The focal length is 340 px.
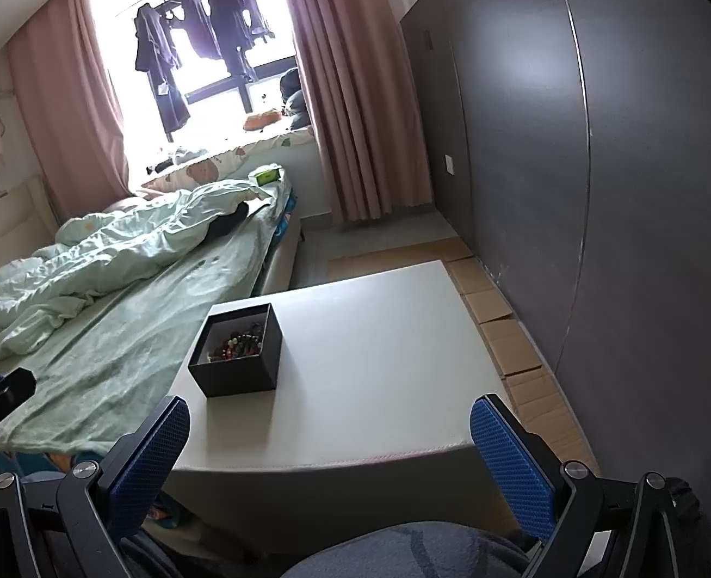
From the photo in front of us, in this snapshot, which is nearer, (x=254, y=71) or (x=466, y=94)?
(x=466, y=94)

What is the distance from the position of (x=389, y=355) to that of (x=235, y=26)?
2418 mm

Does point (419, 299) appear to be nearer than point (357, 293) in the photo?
Yes

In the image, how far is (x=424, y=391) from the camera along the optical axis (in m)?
0.35

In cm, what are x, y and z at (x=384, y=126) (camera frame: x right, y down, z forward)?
(17.1, -89.0, 168.5)

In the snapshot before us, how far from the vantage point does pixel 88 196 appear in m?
1.71

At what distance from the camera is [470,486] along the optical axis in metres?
0.30

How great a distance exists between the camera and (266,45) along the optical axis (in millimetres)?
2119

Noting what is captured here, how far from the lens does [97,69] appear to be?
1.28 meters

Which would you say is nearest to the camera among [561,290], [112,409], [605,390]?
[112,409]

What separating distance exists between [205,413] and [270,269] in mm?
787

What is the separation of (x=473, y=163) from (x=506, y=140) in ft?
1.10

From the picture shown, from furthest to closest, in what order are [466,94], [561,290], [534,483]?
[466,94], [561,290], [534,483]

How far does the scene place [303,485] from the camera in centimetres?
29.7

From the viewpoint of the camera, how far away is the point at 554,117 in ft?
1.89

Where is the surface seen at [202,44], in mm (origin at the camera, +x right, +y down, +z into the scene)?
(-1023, -1743, 1704)

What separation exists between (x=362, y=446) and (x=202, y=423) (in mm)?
203

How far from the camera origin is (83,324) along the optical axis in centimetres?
69.5

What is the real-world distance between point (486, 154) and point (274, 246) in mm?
858

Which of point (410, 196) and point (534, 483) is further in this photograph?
point (410, 196)

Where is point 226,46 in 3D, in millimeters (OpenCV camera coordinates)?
(-847, -1699, 1745)

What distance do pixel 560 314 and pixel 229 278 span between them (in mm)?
834

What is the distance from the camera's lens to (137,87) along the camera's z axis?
1.91 m
